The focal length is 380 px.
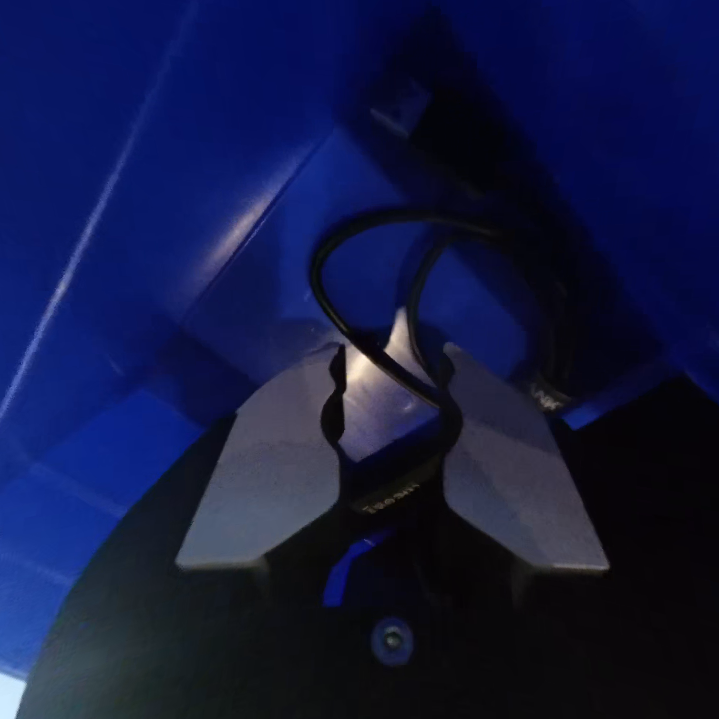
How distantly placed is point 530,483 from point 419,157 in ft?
0.31

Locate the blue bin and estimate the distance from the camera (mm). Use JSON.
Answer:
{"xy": [128, 164], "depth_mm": 56}

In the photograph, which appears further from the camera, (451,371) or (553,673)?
(451,371)

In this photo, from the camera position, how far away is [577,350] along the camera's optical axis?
0.13m

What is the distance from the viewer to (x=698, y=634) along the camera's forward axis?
0.161ft

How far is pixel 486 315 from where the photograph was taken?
136mm

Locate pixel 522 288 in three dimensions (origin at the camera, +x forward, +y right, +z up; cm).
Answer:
(12.8, 5.6, 2.4)

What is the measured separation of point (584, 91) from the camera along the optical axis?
0.201 feet

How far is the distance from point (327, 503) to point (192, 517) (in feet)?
0.08

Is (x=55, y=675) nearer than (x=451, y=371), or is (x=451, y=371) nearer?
(x=55, y=675)

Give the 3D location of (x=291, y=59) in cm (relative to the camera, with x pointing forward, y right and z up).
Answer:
(6.8, -1.1, 5.0)

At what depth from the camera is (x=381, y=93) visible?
104mm

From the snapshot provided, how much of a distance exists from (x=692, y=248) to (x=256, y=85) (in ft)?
0.26

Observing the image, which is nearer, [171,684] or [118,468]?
[171,684]

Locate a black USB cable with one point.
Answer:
(341, 307)

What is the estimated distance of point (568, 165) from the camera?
8.8 centimetres

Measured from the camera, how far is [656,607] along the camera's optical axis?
52 millimetres

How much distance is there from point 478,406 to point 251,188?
81 mm

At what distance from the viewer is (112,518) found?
15.6cm
